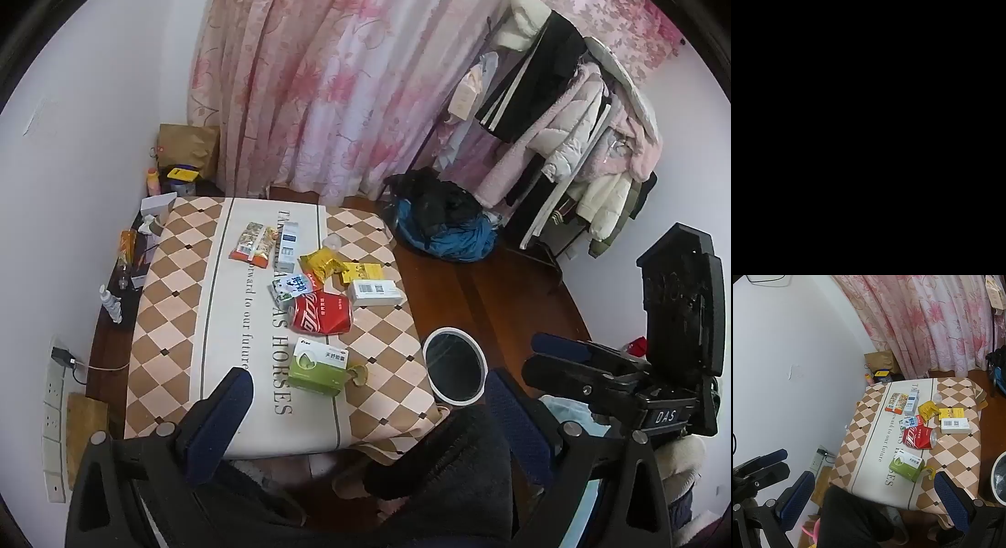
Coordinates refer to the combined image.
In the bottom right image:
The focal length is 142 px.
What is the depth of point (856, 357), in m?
1.21
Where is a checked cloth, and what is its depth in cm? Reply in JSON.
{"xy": [958, 450], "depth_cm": 39.6}
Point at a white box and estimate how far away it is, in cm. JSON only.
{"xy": [955, 426], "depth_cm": 41.0}
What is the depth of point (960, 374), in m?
1.02
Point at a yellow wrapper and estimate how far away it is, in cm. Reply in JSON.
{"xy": [928, 411], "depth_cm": 48.3}
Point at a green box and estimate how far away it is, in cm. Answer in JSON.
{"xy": [906, 466], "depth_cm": 39.5}
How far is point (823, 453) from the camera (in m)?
0.94
